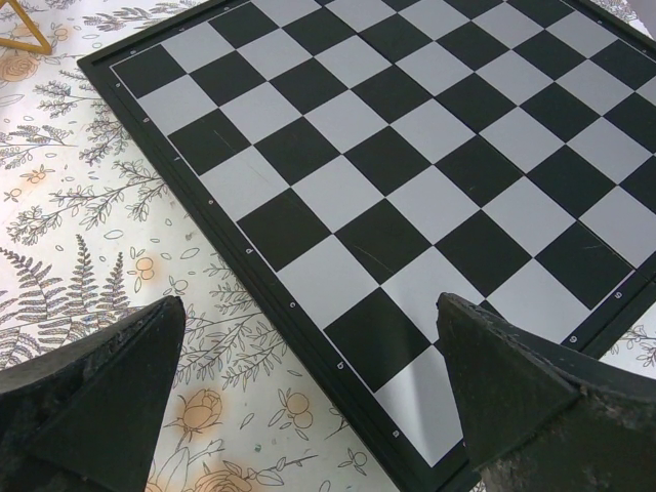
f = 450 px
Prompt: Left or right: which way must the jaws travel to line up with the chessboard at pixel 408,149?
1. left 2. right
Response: 2

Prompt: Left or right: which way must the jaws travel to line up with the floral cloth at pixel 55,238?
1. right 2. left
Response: 2

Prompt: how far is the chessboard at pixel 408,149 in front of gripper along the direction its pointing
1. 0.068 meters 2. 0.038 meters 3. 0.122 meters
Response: 3

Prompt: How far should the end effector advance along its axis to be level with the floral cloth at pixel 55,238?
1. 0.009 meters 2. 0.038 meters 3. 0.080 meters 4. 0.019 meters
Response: 3

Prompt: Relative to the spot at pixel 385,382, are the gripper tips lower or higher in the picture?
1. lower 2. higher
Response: 2

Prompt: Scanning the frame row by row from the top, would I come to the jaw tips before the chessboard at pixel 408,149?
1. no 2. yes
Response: 1

